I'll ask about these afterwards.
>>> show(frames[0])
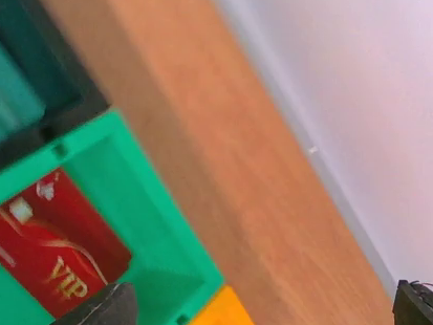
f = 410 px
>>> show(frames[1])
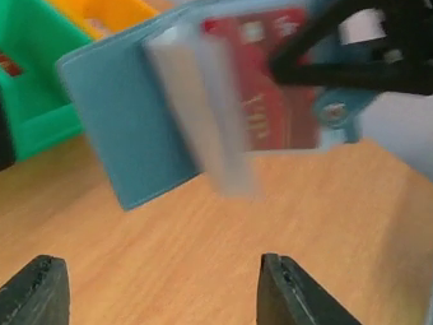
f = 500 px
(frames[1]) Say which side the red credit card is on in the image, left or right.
right
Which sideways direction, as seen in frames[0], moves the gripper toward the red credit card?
left
